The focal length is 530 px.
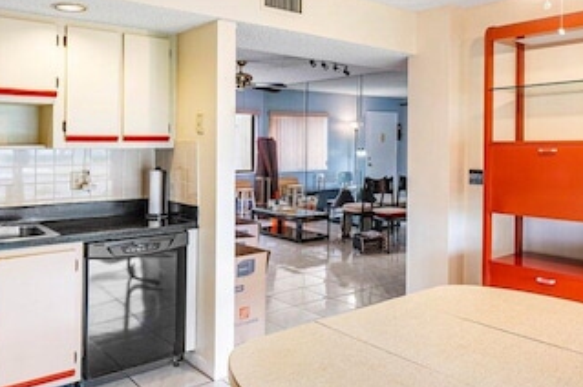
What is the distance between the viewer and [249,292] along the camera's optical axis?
13.0 ft

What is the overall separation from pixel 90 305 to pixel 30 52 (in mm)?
1534

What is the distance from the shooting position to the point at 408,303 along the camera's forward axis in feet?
7.24

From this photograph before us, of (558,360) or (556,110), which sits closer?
(558,360)

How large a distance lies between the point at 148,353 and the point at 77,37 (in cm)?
201

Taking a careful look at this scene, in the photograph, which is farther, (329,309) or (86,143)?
(329,309)

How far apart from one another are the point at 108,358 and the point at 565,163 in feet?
9.69

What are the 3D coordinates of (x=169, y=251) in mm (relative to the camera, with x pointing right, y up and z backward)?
(-775, -352, -3430)

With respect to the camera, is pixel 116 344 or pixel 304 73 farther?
pixel 304 73

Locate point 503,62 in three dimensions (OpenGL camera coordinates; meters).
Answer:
(1.55, 0.96, -3.80)

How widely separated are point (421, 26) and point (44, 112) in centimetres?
284

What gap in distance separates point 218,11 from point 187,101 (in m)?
0.71

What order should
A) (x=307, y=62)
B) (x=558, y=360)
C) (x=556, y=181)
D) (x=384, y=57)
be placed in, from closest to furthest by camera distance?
1. (x=558, y=360)
2. (x=556, y=181)
3. (x=384, y=57)
4. (x=307, y=62)

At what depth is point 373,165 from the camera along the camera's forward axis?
9.66m

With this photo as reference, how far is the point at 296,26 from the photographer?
3448 mm

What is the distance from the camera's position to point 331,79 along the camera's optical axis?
28.7ft

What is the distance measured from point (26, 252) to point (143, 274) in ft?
2.24

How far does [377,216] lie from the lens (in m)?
7.37

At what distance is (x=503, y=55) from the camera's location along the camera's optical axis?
3.79 metres

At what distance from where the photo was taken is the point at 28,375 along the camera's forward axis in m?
3.00

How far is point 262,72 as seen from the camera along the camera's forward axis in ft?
26.4

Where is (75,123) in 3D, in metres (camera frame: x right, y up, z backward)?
(-1.33, 0.45, -3.28)

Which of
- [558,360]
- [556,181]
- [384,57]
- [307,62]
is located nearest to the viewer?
[558,360]
